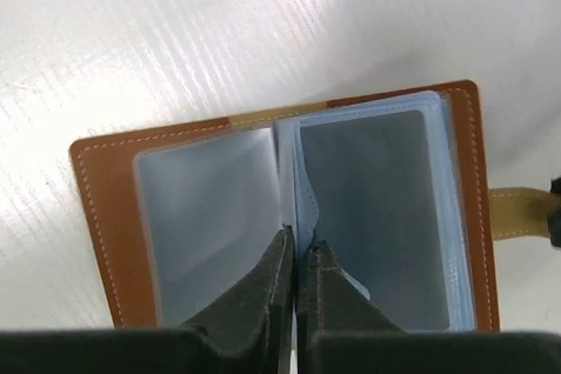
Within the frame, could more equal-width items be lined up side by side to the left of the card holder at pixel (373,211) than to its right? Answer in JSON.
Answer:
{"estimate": "yes"}
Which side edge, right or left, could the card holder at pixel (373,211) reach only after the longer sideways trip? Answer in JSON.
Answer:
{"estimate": "left"}
